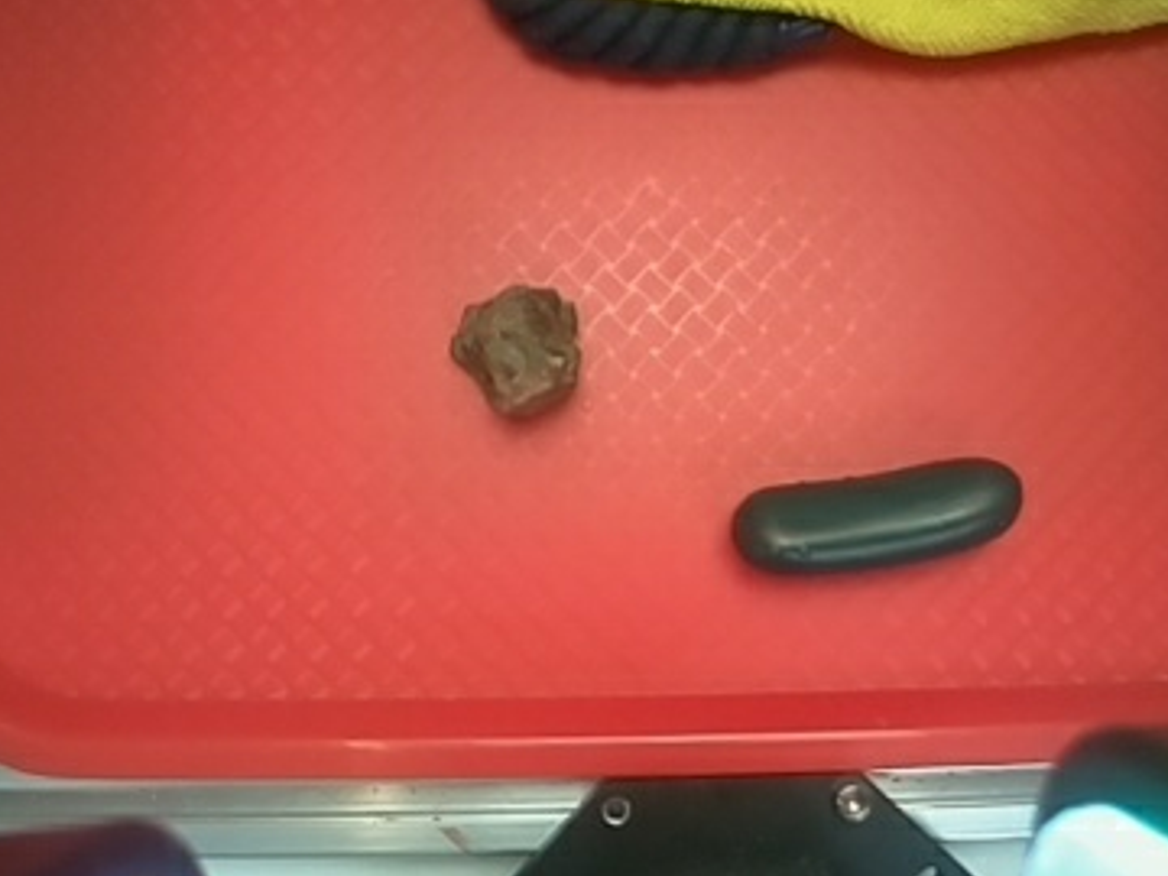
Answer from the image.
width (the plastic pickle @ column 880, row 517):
2.4 centimeters
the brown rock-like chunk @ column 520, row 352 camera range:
26.5 centimeters
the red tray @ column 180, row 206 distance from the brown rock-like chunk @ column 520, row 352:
11.0 centimeters
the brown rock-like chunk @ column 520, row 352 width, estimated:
3.1 centimeters
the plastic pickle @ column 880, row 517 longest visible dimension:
7.4 centimeters
